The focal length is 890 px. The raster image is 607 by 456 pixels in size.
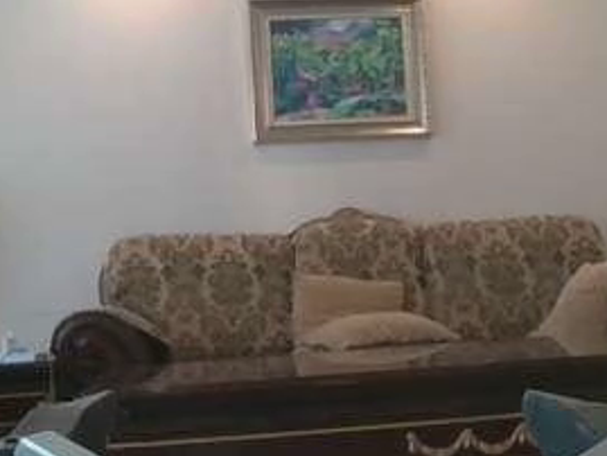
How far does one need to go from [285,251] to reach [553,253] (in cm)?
110.6

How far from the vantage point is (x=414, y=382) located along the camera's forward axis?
172.5 centimetres

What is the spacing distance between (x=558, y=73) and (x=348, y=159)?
3.524ft

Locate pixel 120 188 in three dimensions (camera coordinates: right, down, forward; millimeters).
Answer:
(-795, -174, 3836)

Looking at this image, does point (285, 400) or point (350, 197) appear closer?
point (285, 400)

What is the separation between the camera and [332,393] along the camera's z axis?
5.582 feet

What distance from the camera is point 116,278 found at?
11.470 ft

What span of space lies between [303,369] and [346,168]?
84.73 inches

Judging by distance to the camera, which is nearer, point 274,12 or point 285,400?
point 285,400

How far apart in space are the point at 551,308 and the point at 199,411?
229.4 centimetres

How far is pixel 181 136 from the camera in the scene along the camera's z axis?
3.895 metres

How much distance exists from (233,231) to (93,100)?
2.762 feet

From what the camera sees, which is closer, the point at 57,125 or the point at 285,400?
the point at 285,400

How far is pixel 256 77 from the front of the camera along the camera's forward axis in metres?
3.956

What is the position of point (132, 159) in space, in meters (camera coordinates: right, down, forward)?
(-0.750, -0.303, 3.857)

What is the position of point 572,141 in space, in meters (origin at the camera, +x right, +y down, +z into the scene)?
(1.230, -0.402, 4.109)

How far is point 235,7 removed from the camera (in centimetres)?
398.6

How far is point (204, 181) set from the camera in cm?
388.4

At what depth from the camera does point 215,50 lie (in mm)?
3952

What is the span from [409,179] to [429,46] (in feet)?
2.065

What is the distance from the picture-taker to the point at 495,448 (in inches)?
69.03
